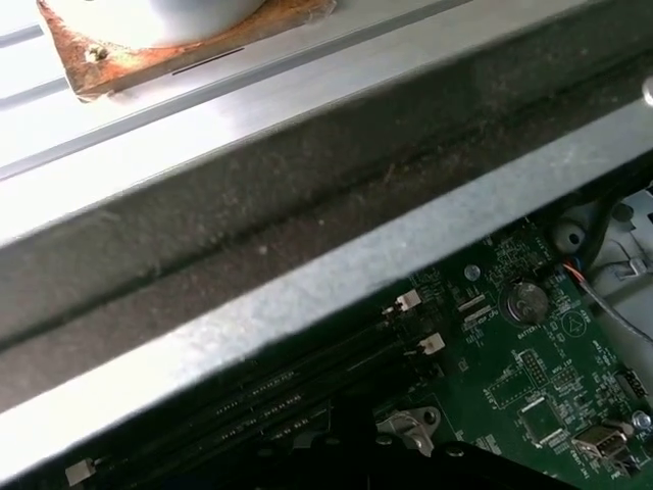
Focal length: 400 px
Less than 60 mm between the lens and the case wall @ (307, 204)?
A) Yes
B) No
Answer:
A
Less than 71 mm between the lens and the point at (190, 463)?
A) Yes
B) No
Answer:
B
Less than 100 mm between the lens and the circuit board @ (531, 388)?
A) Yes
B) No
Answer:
B
